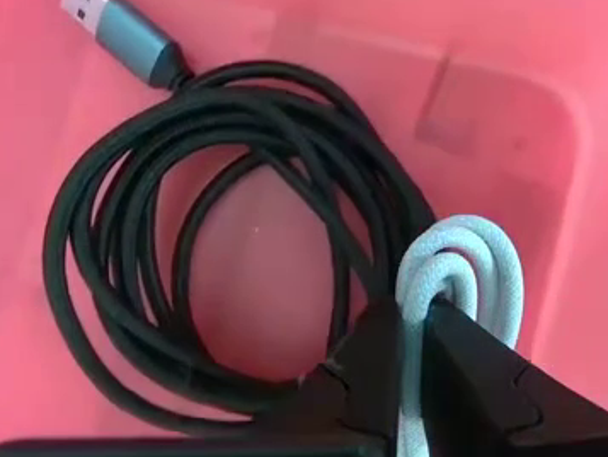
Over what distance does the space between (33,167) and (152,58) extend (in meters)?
0.046

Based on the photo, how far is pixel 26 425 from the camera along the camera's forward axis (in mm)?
160

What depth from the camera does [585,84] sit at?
0.464ft

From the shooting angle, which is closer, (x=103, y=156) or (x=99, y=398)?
(x=103, y=156)

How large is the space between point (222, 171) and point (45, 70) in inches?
2.16

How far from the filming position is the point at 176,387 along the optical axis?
132 millimetres

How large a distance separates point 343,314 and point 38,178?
89mm

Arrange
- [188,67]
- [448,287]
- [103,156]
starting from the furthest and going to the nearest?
1. [188,67]
2. [103,156]
3. [448,287]

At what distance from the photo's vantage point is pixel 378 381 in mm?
70

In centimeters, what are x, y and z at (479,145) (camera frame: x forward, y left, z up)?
(14.5, -4.7, 2.2)

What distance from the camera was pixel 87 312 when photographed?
15.4 centimetres

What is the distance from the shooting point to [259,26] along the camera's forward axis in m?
0.148

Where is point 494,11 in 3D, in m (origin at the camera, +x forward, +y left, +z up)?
(0.142, -0.051, 0.058)

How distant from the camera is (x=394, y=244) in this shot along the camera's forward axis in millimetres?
135

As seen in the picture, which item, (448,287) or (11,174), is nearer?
(448,287)

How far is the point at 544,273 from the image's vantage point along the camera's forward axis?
0.145 metres

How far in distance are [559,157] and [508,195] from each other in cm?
1.7

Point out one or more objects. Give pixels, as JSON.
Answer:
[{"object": "black coiled cable", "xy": [215, 251]}, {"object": "white braided cable", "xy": [467, 268]}]
